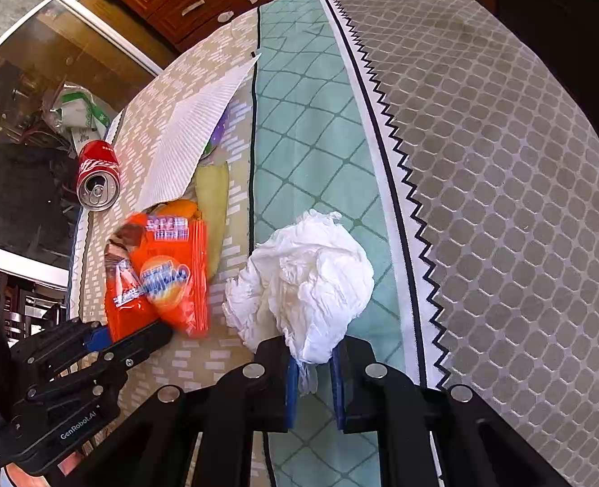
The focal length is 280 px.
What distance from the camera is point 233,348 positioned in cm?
14.3

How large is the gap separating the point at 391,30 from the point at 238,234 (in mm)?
191

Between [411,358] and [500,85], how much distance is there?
6.26 inches

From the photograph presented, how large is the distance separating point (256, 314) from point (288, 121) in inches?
5.02

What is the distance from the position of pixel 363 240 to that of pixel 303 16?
25.0 centimetres

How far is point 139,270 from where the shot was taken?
0.135 meters

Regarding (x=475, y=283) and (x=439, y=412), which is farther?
(x=475, y=283)

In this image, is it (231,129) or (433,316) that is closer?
(433,316)

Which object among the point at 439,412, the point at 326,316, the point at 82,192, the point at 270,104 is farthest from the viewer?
the point at 82,192

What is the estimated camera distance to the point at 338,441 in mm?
104

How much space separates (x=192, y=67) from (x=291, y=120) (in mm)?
229

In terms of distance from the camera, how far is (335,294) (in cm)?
9.2

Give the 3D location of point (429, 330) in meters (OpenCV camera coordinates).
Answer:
(0.054, 0.037, 0.103)

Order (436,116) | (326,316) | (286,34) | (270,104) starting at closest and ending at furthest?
1. (326,316)
2. (436,116)
3. (270,104)
4. (286,34)

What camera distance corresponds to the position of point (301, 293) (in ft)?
0.302

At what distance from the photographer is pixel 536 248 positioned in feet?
0.292

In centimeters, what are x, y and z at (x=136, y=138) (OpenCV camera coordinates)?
(-21.3, -13.6, 29.5)

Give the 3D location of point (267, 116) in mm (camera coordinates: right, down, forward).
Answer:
(-24, -91, 184)

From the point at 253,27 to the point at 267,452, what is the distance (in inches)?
15.33

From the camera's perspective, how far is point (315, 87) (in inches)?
6.74

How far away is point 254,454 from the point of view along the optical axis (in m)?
0.119

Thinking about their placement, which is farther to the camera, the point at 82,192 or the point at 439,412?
the point at 82,192

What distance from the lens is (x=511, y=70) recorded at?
0.351 ft
